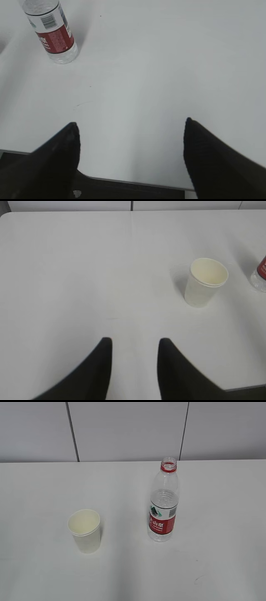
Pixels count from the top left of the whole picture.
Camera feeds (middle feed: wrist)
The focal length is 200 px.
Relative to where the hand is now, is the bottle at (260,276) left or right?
right

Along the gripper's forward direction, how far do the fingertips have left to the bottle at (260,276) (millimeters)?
334

